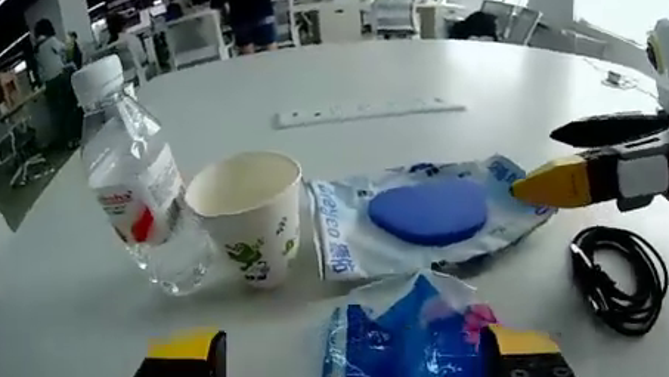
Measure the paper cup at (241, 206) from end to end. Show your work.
Actual size: about 8.4 cm
Opposite edges: (240, 273), (243, 152)
Size in pixels = sqrt((243 - 240)^2 + (273 - 152)^2) = 121 px
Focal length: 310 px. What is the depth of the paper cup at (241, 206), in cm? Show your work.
Depth = focal length * actual size / size in pixels = 310 * 8.4 / 121 = 21.5 cm
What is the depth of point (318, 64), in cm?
70.3
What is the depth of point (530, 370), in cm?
7.3
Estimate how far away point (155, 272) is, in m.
0.195
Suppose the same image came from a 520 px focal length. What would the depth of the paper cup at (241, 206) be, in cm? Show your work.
Depth = focal length * actual size / size in pixels = 520 * 8.4 / 121 = 36.1 cm
